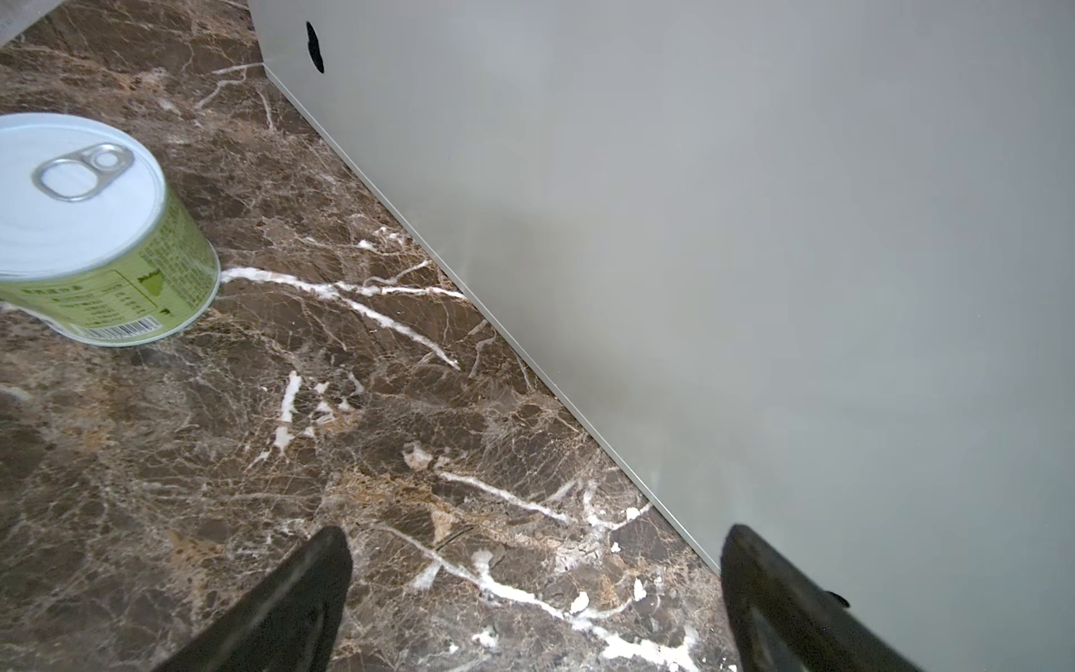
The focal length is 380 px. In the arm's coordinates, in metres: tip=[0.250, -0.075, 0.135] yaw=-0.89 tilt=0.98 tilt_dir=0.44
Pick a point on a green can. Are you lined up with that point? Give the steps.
Green can: pixel (98, 233)
Where the gripper would land, going straight down: (449, 549)
Offset right in the picture ≈ -0.159 m
Offset up in the picture ≈ 0.107 m
Picture right, in the arm's axes = (cos(yaw), sin(yaw)) = (cos(-0.89), sin(-0.89)) = (0.629, -0.777)
Picture up, in the arm's axes = (-sin(yaw), cos(yaw)) = (0.777, 0.629)
Move = offset right × picture right + offset up × picture up = -0.159 × (0.629, -0.777) + 0.107 × (0.777, 0.629) = (-0.017, 0.191) m
New position = tip + move = (0.250, -0.075) + (-0.017, 0.191) = (0.233, 0.116) m
Distance to move = √((-0.017)² + 0.191²) = 0.192 m
Lined up (within 0.02 m)? 0.192 ≥ 0.02, so no
